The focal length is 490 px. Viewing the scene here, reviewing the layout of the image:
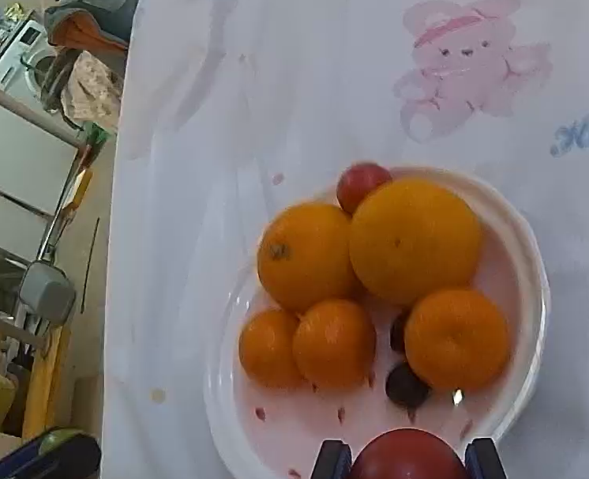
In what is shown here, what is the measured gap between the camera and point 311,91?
383mm

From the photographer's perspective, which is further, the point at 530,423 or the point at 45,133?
the point at 45,133

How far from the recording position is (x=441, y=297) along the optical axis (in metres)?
0.196

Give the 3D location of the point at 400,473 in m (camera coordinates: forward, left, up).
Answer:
(0.098, -0.022, -0.052)

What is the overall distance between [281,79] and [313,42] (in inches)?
1.76

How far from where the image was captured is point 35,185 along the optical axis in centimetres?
239.1

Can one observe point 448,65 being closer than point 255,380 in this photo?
No

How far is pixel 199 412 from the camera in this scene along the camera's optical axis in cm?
29.4

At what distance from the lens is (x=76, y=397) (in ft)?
4.948

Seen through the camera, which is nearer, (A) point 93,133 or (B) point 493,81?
(B) point 493,81

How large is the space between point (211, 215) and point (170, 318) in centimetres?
8.7

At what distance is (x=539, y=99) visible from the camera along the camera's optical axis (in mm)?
247

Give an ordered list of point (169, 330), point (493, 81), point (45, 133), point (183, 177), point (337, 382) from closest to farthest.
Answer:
point (337, 382)
point (493, 81)
point (169, 330)
point (183, 177)
point (45, 133)

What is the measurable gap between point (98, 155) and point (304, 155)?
2.424 meters

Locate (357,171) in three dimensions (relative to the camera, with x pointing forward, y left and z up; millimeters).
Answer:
(264, -33, 37)

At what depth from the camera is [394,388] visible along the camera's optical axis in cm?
21.8

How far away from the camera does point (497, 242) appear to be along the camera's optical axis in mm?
218

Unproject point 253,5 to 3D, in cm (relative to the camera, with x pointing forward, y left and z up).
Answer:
(52.1, 6.0, 27.1)

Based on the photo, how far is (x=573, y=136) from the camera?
0.221 m

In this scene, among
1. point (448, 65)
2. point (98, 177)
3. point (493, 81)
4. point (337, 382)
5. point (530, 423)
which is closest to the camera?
point (530, 423)

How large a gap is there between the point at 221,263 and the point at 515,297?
0.211 m

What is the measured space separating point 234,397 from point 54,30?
0.474 meters

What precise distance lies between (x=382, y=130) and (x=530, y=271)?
15.6cm
